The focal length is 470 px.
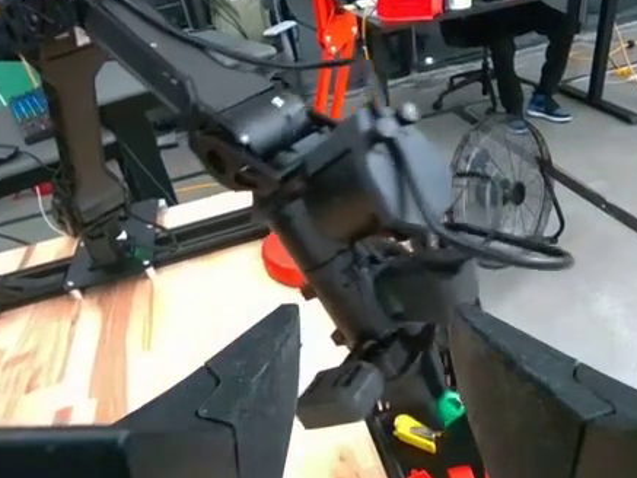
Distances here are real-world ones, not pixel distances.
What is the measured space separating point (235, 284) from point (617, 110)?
2970 mm

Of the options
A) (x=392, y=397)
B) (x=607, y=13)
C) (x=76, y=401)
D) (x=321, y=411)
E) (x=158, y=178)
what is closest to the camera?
(x=321, y=411)

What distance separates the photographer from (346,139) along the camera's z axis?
25.9 cm

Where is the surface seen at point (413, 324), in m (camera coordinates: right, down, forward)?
(0.068, 0.060, 0.332)

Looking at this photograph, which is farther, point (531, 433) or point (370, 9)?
point (370, 9)

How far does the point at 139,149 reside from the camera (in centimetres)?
111.4

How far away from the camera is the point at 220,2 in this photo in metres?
2.939

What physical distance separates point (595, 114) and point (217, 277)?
2988mm

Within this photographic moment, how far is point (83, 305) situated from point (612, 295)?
1.680m

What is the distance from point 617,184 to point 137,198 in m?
2.149

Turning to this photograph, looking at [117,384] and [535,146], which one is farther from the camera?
[535,146]

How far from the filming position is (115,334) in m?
0.602

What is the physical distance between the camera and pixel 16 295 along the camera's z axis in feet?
2.236

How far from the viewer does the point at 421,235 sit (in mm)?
267

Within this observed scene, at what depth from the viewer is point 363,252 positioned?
0.315 meters

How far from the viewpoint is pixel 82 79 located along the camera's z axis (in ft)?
1.504

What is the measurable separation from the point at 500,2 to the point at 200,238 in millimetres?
2130

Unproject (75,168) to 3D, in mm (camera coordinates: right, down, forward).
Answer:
(-280, -82, 553)

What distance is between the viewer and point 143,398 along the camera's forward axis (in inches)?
19.97

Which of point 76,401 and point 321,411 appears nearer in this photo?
point 321,411

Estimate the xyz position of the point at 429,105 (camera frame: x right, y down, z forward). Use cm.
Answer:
(82.1, -98.6, 344.7)

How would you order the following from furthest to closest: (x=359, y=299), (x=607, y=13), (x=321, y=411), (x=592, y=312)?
(x=607, y=13), (x=592, y=312), (x=359, y=299), (x=321, y=411)

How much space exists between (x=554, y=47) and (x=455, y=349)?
10.568 feet
